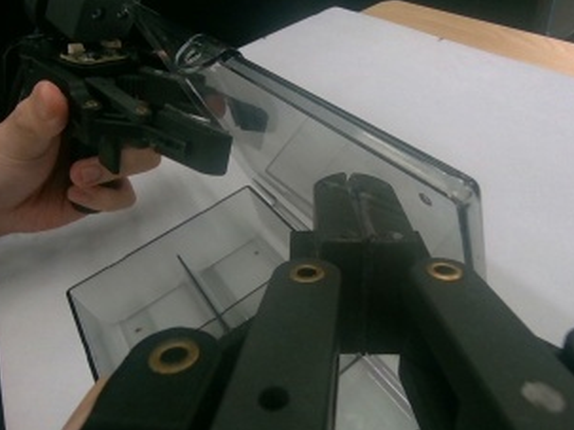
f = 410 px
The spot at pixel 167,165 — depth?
roughly 38.8 centimetres
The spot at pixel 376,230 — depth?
roughly 8.3 centimetres
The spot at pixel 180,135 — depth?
roughly 21.2 centimetres
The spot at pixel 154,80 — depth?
roughly 25.9 centimetres
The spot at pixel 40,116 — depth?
roughly 22.3 centimetres
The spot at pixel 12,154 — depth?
roughly 25.6 centimetres
